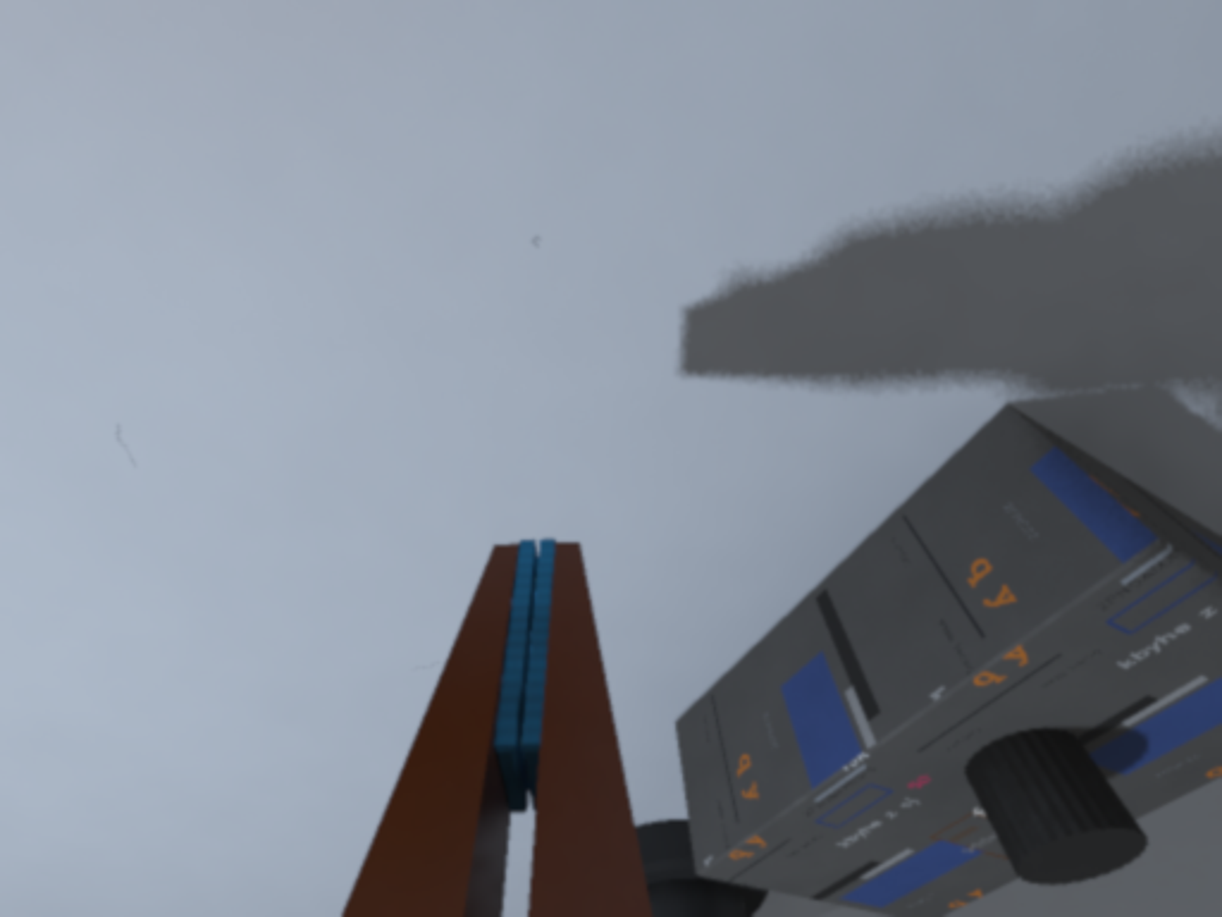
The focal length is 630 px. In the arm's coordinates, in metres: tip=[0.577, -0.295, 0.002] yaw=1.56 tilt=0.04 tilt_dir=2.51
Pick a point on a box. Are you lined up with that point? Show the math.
Box: at (960, 669)
Where the gripper would land: (553, 368)
Gap right in the image ≈ 0.097 m
Gap up in the image ≈ -0.058 m
Image right, in the arm's axes = (cos(yaw), sin(yaw)) = (cos(1.56), sin(1.56)) = (0.011, 1.000)
Image up, in the arm's axes = (-sin(yaw), cos(yaw)) = (-1.000, 0.011)
Move = gap right · image right + gap up · image up = 0.097 · (0.011, 1.000) + (-0.058) · (-1.000, 0.011) = (0.059, 0.096) m
Target = tip + move = (0.577, -0.295) + (0.059, 0.096) = (0.636, -0.199) m
Length of the move = √(0.059² + 0.096²) = 0.113 m
Lined up (within 0.02 m)? 0.113 ≥ 0.02, so no
